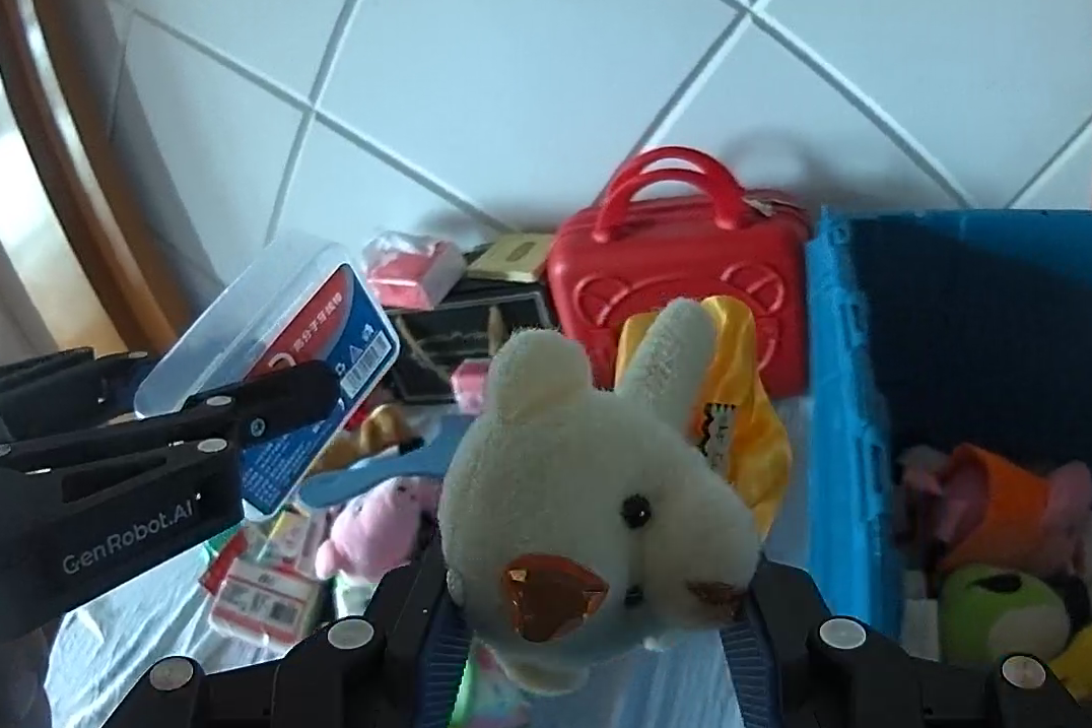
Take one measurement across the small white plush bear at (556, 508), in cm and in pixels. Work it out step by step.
True span ≈ 4.4 cm
Edge pixels: (442, 533), (718, 475)
Apparent span = √((718 − 442)² + (533 − 475)²) = 282 px
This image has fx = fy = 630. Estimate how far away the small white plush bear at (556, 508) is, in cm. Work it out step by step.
Distance from the camera = focal length × true span / apparent span = 630 × 4.4 / 282 = 9.8 cm
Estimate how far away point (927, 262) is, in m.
0.476
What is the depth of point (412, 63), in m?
0.725
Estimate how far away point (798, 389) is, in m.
0.729
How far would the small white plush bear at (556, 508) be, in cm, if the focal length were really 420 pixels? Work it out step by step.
Distance from the camera = focal length × true span / apparent span = 420 × 4.4 / 282 = 6.6 cm
